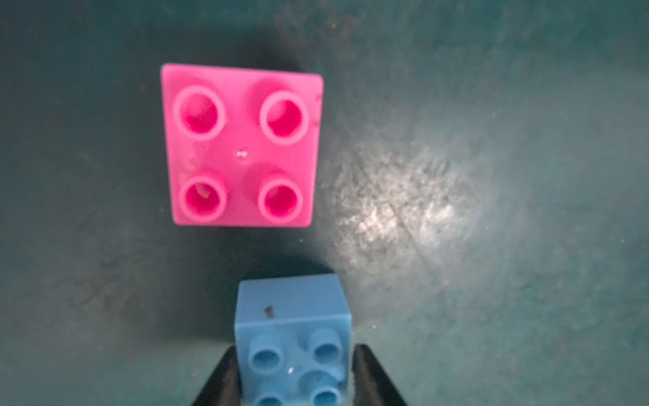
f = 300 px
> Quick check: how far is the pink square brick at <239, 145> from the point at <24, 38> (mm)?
approx 55 mm
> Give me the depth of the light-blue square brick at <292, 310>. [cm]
Close to 8 cm.
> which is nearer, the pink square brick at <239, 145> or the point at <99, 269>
That would be the pink square brick at <239, 145>.
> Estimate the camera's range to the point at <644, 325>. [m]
Its depth is about 0.13 m.
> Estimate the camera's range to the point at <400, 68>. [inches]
The point at <400, 68> sits about 3 in away.
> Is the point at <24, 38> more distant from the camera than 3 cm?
Yep
